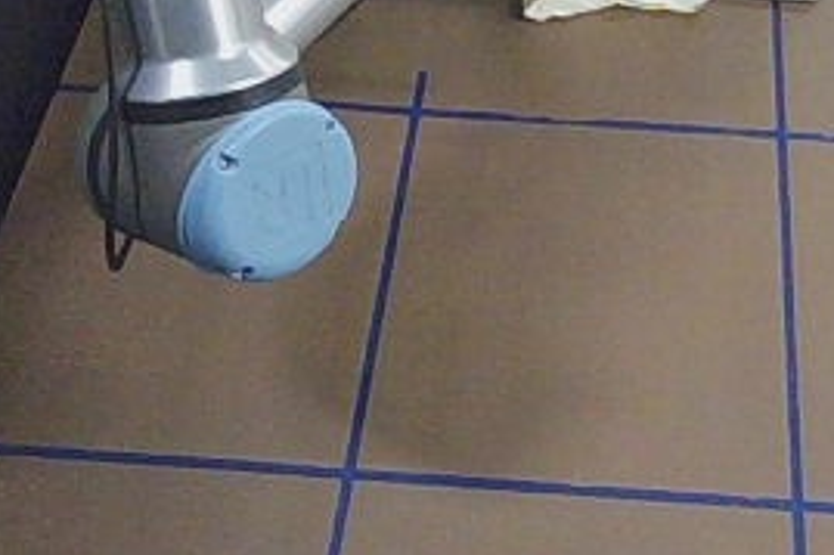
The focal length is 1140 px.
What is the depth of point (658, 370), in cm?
107.7
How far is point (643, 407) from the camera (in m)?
1.057
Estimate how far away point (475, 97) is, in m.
1.261
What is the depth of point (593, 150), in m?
1.222
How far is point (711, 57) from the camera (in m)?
1.297
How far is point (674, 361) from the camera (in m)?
1.085
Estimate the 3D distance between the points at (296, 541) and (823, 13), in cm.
80.5
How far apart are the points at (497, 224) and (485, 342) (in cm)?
13.0
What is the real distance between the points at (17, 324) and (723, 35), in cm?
79.7
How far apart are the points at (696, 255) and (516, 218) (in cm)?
18.6
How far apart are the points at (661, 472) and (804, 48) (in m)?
0.529
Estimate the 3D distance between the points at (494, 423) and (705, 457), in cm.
19.4
